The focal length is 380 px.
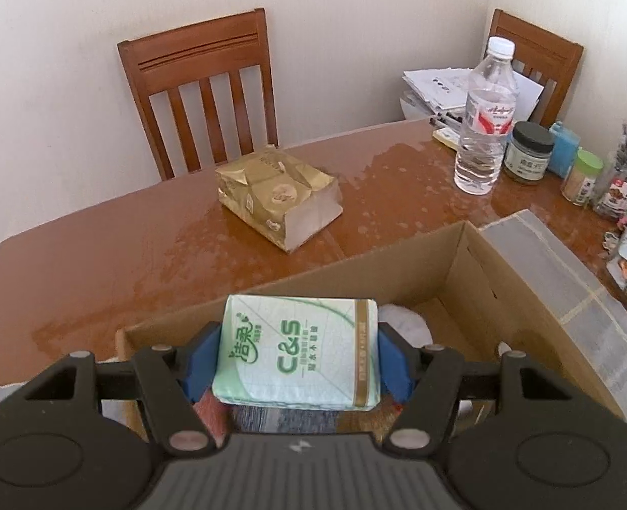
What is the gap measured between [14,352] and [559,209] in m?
0.74

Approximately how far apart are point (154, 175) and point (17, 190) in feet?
1.40

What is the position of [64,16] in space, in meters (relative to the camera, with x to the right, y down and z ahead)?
(-0.579, -0.553, 0.601)

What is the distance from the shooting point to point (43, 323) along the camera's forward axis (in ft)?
1.12

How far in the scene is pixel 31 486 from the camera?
0.04 metres

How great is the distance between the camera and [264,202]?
1.296 feet

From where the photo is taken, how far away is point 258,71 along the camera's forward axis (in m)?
0.91

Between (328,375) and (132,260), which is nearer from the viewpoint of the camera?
(328,375)

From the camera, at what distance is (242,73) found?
89.8 cm

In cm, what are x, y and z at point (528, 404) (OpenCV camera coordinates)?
(4.6, 3.2, 6.7)

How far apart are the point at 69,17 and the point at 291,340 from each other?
940 millimetres

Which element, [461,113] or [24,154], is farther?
[24,154]

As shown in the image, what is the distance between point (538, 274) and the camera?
0.39 m

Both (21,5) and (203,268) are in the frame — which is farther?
(21,5)

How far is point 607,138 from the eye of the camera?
0.84m

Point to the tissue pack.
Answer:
(296, 358)

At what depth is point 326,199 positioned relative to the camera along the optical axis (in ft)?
1.39

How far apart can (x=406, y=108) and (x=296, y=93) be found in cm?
35.7
